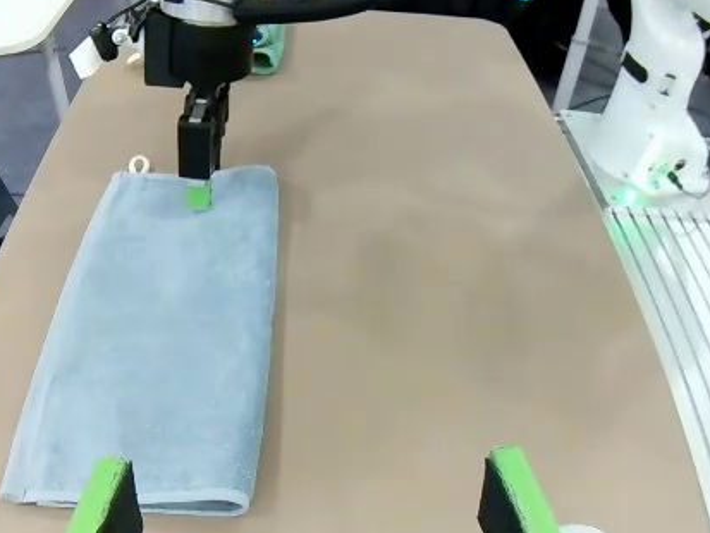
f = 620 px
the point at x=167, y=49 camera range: 0.476 m
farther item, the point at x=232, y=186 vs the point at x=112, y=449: the point at x=232, y=186
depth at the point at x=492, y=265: 0.560 m
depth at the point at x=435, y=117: 0.719 m
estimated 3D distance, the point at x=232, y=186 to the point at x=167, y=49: 0.160 m
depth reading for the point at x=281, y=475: 0.405 m
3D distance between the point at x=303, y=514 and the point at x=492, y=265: 0.286 m
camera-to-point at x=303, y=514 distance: 0.386 m
